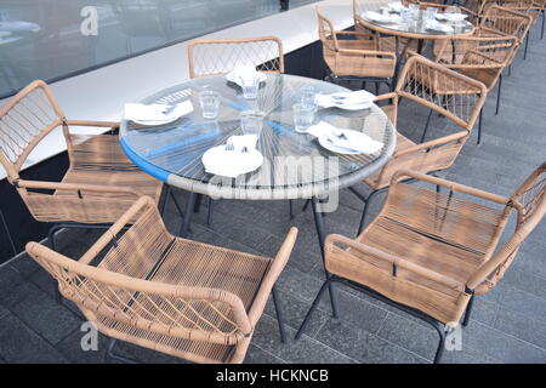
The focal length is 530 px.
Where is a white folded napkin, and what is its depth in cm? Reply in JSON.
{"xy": [346, 138], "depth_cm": 180.6}
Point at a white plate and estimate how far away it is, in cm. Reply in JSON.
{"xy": [345, 149], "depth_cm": 175.3}
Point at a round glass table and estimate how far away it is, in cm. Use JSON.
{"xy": [276, 142], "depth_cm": 181.9}
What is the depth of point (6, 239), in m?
2.231
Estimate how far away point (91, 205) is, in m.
1.889
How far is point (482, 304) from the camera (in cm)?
212.1
